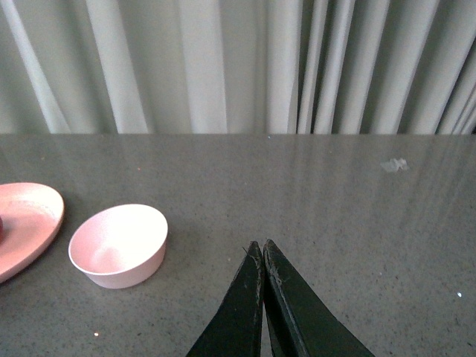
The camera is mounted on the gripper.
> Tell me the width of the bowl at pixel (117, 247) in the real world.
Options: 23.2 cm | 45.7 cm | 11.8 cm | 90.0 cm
11.8 cm
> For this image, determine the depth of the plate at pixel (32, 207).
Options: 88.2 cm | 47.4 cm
47.4 cm
